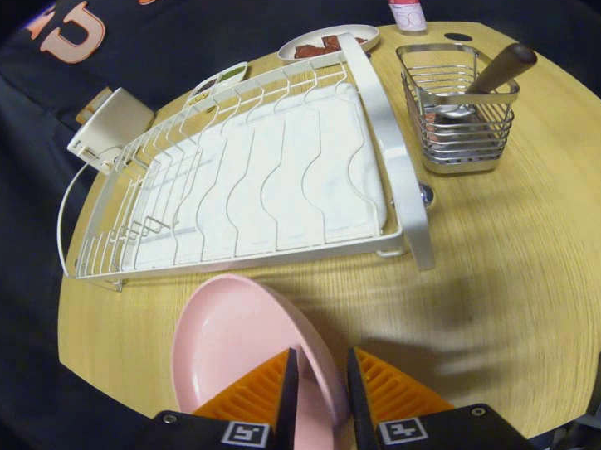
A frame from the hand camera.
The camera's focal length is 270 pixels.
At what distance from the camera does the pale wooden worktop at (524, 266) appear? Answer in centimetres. approximately 13.2 centimetres
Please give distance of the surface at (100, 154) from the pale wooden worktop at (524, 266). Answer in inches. approximately 26.6 inches
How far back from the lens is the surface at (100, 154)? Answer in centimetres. approximately 43.7 centimetres
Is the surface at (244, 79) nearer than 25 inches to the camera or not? yep
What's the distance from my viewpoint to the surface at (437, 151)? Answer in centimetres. approximately 16.6 centimetres
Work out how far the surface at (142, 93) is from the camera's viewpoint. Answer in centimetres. approximately 63.8 centimetres
